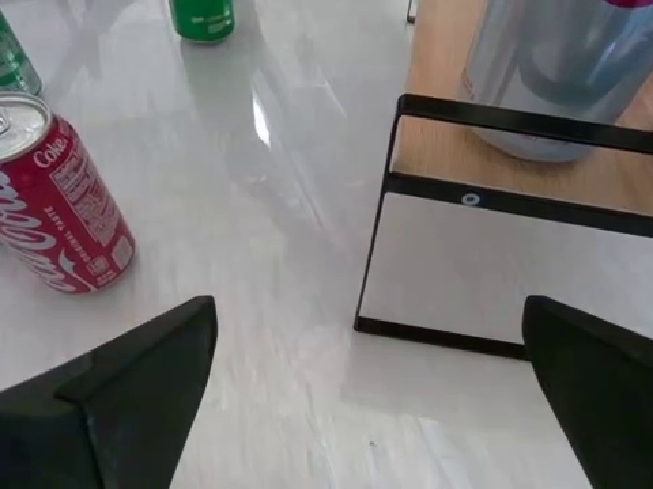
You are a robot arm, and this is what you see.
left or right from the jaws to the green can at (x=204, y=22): left
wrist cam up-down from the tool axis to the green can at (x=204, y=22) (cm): 11.2 up
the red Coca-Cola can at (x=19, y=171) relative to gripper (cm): 16.4 to the left, then 1.4 up, then 11.4 forward
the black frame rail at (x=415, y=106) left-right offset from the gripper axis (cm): 1.7 to the right
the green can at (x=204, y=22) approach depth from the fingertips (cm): 40.9
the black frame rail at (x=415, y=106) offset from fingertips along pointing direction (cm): 6.5
